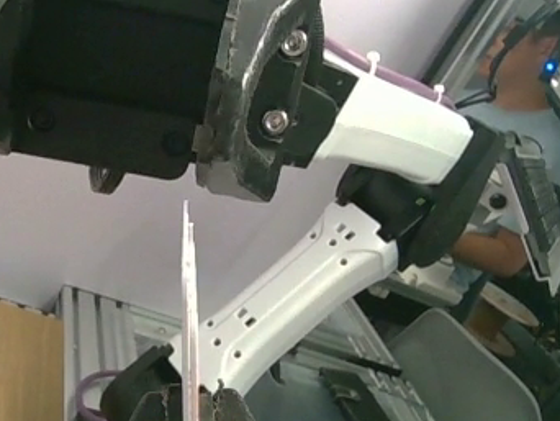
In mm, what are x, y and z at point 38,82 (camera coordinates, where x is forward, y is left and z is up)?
(180, 70, 37)

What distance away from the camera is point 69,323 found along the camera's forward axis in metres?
0.719

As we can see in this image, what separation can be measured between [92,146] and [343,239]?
34.0 cm

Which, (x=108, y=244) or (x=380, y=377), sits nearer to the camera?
(x=108, y=244)

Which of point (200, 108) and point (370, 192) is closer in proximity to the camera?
point (200, 108)

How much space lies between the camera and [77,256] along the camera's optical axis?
2.478 ft

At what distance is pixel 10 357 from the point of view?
2.025 ft

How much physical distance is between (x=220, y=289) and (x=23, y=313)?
257 mm

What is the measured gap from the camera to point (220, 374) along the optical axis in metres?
0.471

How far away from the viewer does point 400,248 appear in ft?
1.683

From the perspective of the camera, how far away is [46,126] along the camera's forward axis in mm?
180

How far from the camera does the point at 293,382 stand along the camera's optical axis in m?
0.876

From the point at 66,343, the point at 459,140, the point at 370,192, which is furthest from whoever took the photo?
the point at 66,343

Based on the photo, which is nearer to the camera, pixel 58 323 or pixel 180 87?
pixel 180 87

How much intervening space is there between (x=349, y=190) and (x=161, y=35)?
0.358 meters

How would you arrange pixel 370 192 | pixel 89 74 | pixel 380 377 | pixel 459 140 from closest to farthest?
pixel 89 74, pixel 459 140, pixel 370 192, pixel 380 377

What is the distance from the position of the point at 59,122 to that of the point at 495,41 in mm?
694

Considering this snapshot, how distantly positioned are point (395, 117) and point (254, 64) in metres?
0.301

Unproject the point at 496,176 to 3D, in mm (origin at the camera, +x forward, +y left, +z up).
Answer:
(770, -244, 40)

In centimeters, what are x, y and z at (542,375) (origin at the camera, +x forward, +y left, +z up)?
(329.0, -124.9, -79.4)

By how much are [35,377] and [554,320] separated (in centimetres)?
347.4

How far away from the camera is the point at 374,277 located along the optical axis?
1.668ft

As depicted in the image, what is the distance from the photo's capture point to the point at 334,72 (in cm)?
32.9
